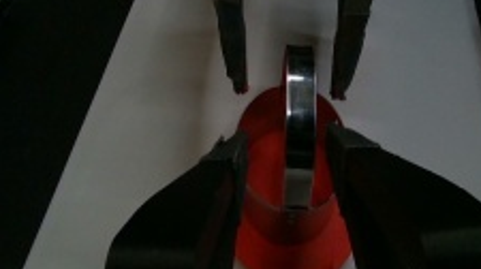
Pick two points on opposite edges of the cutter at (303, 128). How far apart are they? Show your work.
Actual span ≈ 1.3 cm
Endpoints: (285, 128), (315, 128)
Apparent span = 315 - 285 = 30 px
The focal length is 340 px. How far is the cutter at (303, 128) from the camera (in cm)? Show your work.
Depth = focal length × actual span / apparent span = 340 × 1.3 / 30 = 14.7 cm
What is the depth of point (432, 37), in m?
0.290
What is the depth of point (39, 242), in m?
0.199
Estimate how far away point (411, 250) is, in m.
0.075
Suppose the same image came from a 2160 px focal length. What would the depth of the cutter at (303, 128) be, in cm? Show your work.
Depth = focal length × actual span / apparent span = 2160 × 1.3 / 30 = 93.6 cm
